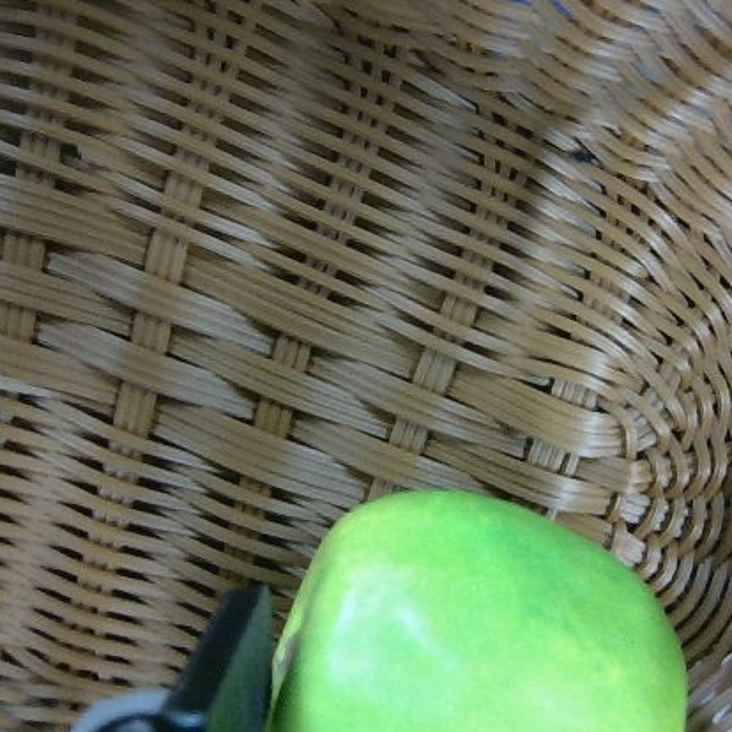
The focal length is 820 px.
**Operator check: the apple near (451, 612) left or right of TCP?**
The lateral correction needed for the apple near (451, 612) is to the left.

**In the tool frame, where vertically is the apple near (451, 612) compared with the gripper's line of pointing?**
In end-effector coordinates, the vertical delta from the gripper's pointing axis to the apple near (451, 612) is 0.8 cm up.

